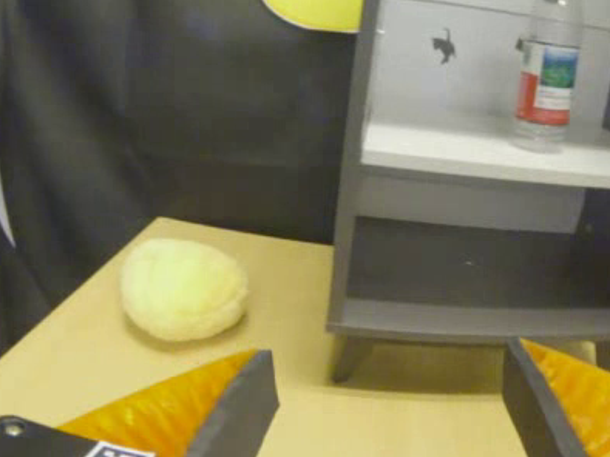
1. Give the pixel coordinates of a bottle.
x=547, y=59
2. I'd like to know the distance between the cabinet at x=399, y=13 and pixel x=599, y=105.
About 35.2 cm.
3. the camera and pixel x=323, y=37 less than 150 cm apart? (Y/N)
Y.
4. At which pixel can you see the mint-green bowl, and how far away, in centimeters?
Not in frame.
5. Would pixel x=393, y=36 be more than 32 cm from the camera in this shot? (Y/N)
Y.
